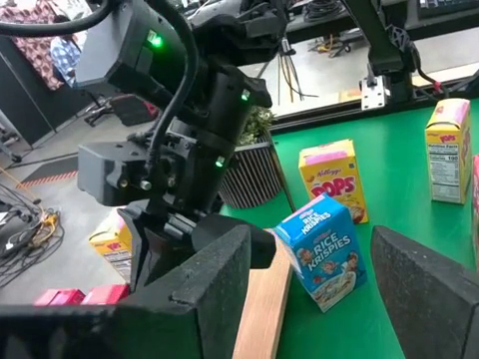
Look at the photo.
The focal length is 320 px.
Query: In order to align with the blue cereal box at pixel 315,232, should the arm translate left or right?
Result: right
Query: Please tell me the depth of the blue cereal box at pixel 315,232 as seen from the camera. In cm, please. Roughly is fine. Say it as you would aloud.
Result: thirty-two centimetres
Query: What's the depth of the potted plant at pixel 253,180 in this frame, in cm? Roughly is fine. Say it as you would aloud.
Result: fifty-five centimetres
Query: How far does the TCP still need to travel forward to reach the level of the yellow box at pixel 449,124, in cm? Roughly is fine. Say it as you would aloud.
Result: twenty-nine centimetres
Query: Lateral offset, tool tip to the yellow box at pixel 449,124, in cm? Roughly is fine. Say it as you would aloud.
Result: right: nineteen centimetres
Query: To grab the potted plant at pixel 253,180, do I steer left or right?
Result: left
